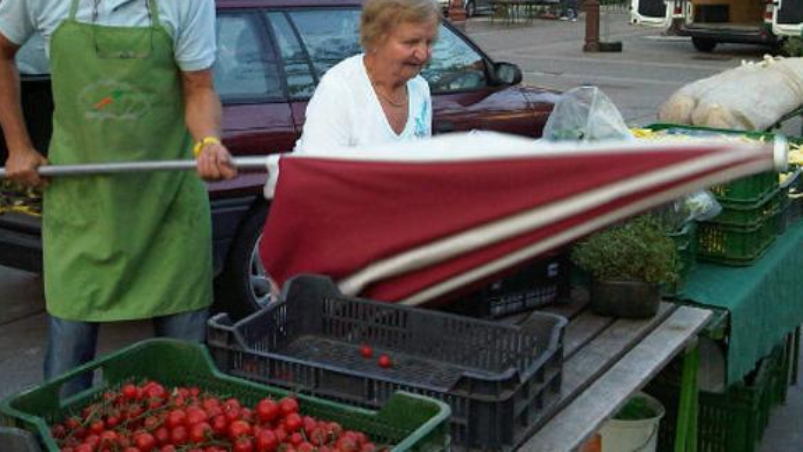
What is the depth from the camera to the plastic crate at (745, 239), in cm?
434.8
